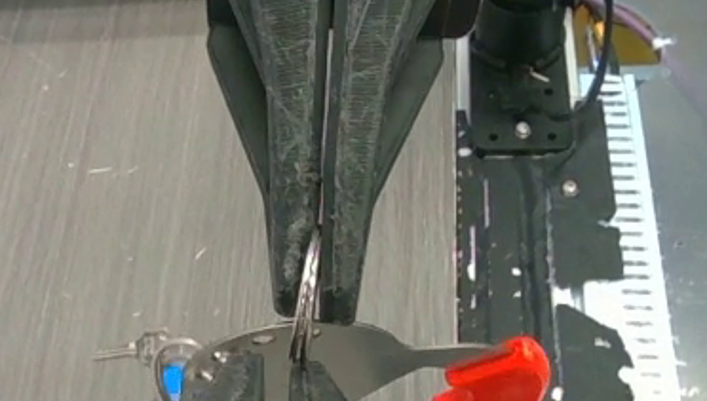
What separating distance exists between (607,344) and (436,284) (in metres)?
0.111

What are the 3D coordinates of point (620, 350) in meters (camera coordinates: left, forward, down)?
(-0.162, 0.509, 0.092)

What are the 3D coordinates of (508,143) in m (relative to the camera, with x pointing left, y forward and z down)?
(-0.107, 0.593, -0.039)

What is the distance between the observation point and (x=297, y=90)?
0.133m

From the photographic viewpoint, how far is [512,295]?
0.535 m

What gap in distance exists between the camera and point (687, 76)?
24.46 inches

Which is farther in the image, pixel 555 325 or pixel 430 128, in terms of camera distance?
pixel 430 128

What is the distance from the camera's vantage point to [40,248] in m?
0.580

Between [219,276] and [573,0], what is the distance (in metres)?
0.292

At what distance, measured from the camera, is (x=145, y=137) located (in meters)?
0.629

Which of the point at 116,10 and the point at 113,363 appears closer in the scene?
the point at 113,363

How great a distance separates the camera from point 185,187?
0.600 meters

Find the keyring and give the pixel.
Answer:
(310, 280)

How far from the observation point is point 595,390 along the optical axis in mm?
495

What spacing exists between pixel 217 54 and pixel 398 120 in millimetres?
42

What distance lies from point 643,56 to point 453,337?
10.57 inches

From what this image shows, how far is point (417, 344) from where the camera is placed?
1.708 feet

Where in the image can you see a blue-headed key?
(168, 377)

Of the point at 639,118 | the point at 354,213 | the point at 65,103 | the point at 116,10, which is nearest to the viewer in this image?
the point at 354,213
